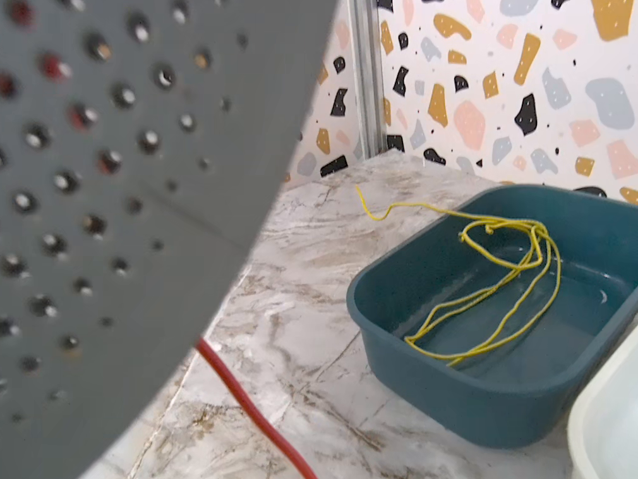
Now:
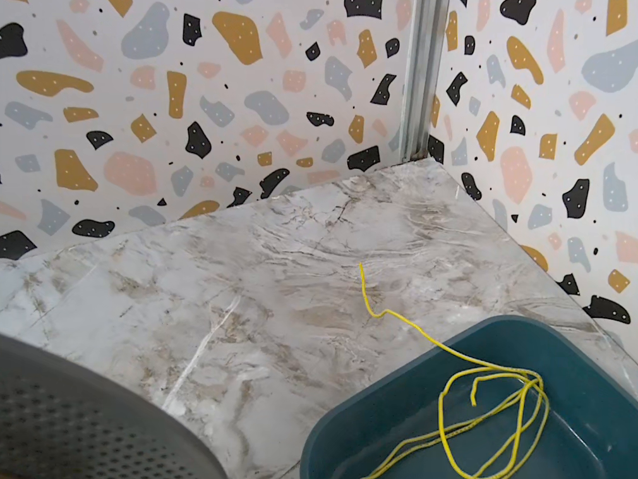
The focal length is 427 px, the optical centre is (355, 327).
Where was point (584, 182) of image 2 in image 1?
[529, 98]
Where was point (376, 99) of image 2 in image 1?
[334, 112]
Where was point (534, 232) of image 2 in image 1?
[500, 165]
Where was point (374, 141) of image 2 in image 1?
[340, 151]
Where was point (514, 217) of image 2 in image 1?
[479, 162]
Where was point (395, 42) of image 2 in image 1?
[340, 60]
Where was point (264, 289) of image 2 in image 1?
[272, 255]
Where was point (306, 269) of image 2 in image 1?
[306, 235]
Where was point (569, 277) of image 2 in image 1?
hidden
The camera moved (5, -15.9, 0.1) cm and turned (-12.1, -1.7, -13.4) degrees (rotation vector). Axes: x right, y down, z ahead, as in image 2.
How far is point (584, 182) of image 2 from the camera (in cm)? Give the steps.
Same point in image 1: (529, 98)
Lens distortion: small, but non-square pixels can throw off triangulation
Estimated depth ≈ 44.4 cm
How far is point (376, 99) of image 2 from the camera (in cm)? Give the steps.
Same point in image 1: (334, 112)
Lens distortion: small, but non-square pixels can throw off triangulation
Estimated depth ≈ 62.0 cm
